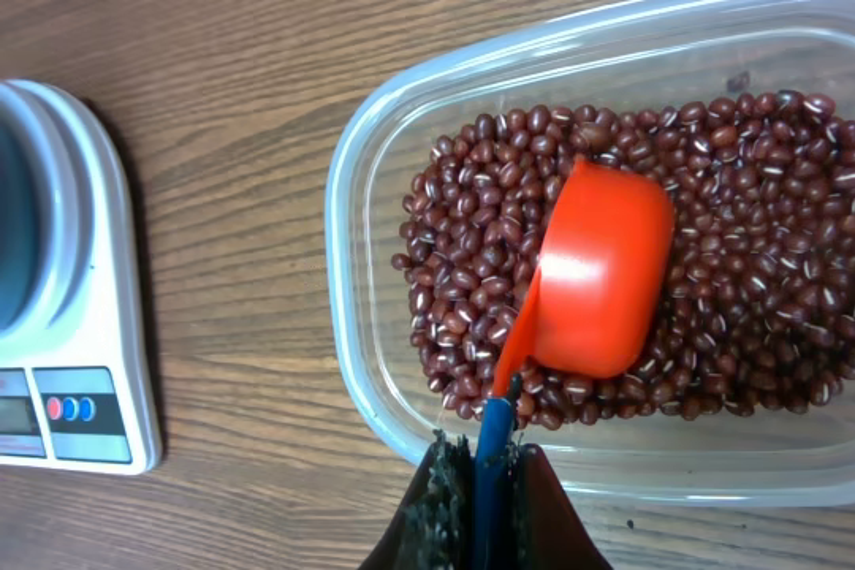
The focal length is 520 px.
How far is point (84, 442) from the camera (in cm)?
28.3
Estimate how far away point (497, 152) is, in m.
0.156
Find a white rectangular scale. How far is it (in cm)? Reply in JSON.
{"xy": [79, 421], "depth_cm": 28.2}
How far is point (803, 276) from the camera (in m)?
0.141
